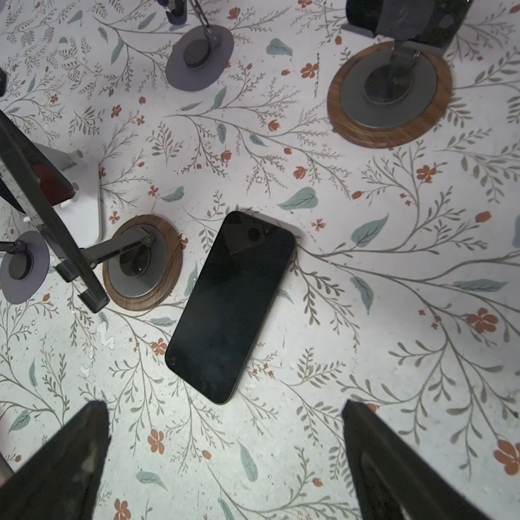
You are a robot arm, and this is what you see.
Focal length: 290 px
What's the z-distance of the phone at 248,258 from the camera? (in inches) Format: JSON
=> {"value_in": 9.9}
